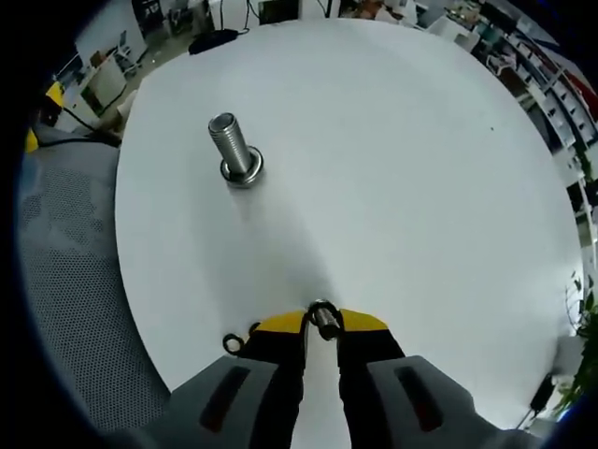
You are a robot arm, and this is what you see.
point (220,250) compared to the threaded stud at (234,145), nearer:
threaded stud at (234,145)
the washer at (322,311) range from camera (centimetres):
12.6
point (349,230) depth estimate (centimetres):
15.5
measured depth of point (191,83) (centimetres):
20.4
